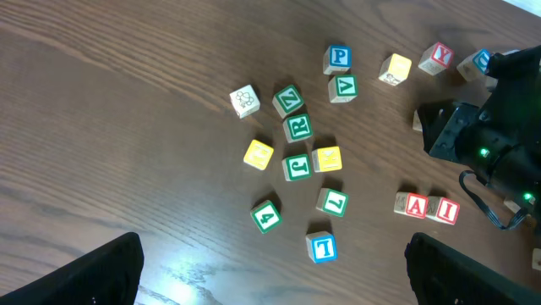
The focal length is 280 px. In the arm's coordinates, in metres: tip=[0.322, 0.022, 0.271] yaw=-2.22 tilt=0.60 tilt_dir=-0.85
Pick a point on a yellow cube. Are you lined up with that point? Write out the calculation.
Yellow cube: pixel (259, 152)
Spot straight below the gripper: (242, 203)
Error right in the picture ≈ 0.020 m
Error up in the picture ≈ 0.067 m
Picture right, in the arm's axes = (cos(yaw), sin(yaw)) = (cos(-2.22), sin(-2.22)) = (-0.605, -0.797)
Picture up, in the arm's axes = (-sin(yaw), cos(yaw)) = (0.797, -0.605)
Move = error right · picture right + error up · picture up = 0.020 · (-0.605, -0.797) + 0.067 · (0.797, -0.605) = (0.041, -0.056) m
New position = tip + move = (0.322, 0.022) + (0.041, -0.056) = (0.363, -0.034) m
Distance to move = √(0.041² + (-0.056)²) = 0.069 m
Lined up (within 0.02 m)? 0.069 ≥ 0.02, so no
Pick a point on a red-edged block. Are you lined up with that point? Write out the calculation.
Red-edged block: pixel (444, 208)
Spot straight below the gripper: (242, 203)
Error right in the picture ≈ 0.272 m
Error up in the picture ≈ -0.004 m
Picture right, in the arm's axes = (cos(yaw), sin(yaw)) = (cos(-2.22), sin(-2.22)) = (-0.605, -0.797)
Picture up, in the arm's axes = (-sin(yaw), cos(yaw)) = (0.797, -0.605)
Move = error right · picture right + error up · picture up = 0.272 · (-0.605, -0.797) + (-0.004) · (0.797, -0.605) = (-0.168, -0.214) m
New position = tip + move = (0.322, 0.022) + (-0.168, -0.214) = (0.154, -0.192) m
Distance to move = √((-0.168)² + (-0.214)²) = 0.272 m
Lined up (within 0.02 m)? 0.272 ≥ 0.02, so no
